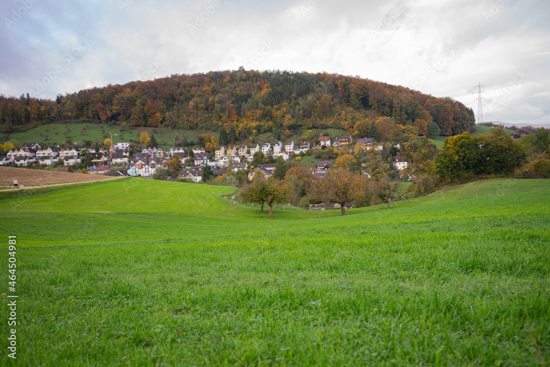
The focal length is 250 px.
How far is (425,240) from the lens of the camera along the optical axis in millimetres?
6746

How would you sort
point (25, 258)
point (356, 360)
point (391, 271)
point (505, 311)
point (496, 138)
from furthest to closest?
point (496, 138) > point (25, 258) > point (391, 271) > point (505, 311) > point (356, 360)

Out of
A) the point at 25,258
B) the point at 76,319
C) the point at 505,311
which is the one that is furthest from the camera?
the point at 25,258

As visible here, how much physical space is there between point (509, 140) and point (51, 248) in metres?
66.8

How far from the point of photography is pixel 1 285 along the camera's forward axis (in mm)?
5445

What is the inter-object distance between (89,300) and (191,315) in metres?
2.17

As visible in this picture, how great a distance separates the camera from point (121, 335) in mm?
3195

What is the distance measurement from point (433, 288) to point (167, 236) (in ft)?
56.0

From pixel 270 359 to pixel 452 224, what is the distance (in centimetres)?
944

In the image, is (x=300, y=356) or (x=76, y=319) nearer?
(x=300, y=356)

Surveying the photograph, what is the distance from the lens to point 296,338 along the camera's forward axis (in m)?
2.79

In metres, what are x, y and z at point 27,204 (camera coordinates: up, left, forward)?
(-2.74, 31.53, 32.44)

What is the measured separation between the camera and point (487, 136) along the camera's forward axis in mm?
50156

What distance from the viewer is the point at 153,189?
60.7 metres

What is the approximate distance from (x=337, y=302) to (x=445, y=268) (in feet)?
8.04

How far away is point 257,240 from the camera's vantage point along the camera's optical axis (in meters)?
10.1

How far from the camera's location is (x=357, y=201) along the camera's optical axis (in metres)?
53.1

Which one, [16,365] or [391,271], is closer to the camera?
[16,365]

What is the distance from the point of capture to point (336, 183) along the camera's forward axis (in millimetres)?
39156

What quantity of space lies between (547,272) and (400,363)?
11.5 feet

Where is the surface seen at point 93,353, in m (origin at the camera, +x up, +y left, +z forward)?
(-1.89, 2.02, 2.83)

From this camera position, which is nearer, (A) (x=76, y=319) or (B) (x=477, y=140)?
(A) (x=76, y=319)

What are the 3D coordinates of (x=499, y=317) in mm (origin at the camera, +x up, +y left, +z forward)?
(-1486, -2482, 2816)
